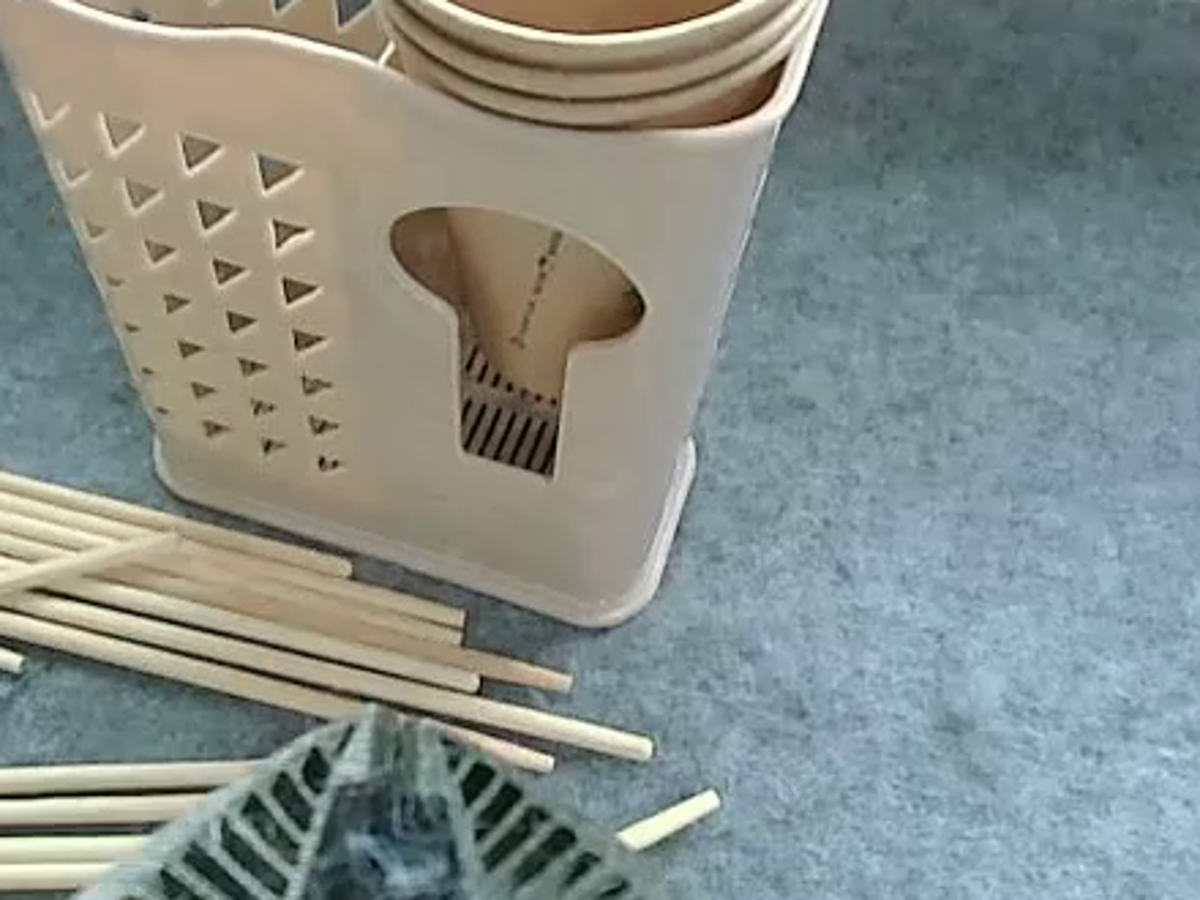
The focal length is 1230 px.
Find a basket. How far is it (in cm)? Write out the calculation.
Position in the image: (249, 170)
Opposite edges: (20, 97), (721, 321)
Size in the image = sqrt((721 - 20)**2 + (321 - 97)**2) = 736 px
True size ~ 13.6 cm
Depth = focal length * true size / size in the image = 1230 * 13.6 / 736 = 22.7 cm
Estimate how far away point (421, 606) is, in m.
0.316
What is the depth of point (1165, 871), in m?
0.286
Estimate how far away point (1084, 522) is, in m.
0.339
